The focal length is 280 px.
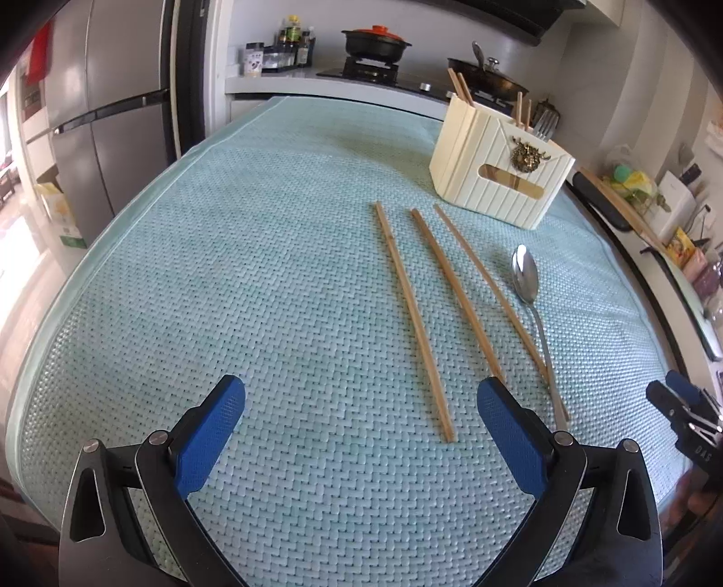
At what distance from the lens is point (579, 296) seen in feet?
0.852

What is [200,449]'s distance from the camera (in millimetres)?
67

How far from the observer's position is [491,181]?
0.282 metres

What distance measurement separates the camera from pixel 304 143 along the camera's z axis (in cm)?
36.2

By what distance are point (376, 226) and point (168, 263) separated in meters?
0.187

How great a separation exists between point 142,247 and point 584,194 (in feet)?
2.907

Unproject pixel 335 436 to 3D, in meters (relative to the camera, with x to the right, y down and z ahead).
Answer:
(-0.012, 0.071, 0.133)

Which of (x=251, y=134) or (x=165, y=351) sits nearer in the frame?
(x=165, y=351)

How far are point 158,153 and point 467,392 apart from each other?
1.008 metres

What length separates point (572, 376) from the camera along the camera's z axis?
0.183 m

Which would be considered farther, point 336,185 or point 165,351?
point 336,185

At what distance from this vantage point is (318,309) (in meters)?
0.184

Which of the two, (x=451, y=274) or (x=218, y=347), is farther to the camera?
(x=451, y=274)

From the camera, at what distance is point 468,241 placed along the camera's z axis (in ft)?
0.879

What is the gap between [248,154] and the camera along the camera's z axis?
319 mm

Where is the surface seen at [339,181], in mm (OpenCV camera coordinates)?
(-23, -137, 303)

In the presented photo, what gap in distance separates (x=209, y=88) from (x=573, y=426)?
0.937 metres

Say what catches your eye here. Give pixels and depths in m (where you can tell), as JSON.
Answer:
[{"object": "pale blue woven mat", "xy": [270, 270], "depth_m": 0.200}, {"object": "tall grey fridge", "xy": [113, 113]}, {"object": "metal spoon", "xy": [526, 275], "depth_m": 0.231}, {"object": "cream ribbed utensil holder", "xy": [497, 171], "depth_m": 0.271}]
